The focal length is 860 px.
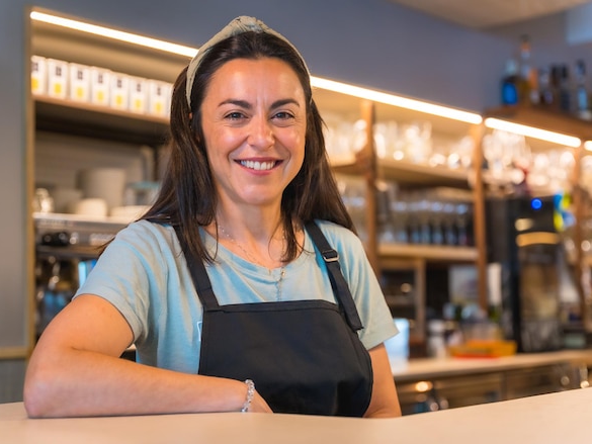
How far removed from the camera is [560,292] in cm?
578

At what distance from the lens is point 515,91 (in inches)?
215

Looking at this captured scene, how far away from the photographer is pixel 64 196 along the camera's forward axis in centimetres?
392

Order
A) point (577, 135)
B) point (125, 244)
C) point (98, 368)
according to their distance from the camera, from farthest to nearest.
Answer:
point (577, 135), point (125, 244), point (98, 368)

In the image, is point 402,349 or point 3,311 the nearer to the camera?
point 3,311

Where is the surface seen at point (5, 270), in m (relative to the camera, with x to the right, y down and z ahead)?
(-1.11, 0.19, 3.31)

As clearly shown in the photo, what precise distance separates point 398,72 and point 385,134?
0.35 metres

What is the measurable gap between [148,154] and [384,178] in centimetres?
153

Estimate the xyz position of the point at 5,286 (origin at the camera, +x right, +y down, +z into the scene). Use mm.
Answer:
(-1115, 249, 3313)

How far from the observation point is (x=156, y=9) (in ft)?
12.4

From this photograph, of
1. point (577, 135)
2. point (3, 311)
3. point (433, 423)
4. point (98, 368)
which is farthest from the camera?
point (577, 135)

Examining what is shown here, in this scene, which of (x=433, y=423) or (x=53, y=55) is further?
(x=53, y=55)

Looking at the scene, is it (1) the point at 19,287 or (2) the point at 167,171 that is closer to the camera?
(2) the point at 167,171

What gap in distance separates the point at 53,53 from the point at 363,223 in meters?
1.87

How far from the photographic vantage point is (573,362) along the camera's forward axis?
17.3 feet

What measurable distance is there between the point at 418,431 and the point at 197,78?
1120mm

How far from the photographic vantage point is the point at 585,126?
6086 mm

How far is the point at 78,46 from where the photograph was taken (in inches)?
149

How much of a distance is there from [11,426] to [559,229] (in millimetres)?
4997

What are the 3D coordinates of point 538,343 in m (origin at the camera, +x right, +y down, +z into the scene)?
(1.51, 0.76, 5.37)

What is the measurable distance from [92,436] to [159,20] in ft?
9.93

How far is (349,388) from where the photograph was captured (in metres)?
1.69

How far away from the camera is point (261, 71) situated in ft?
5.84
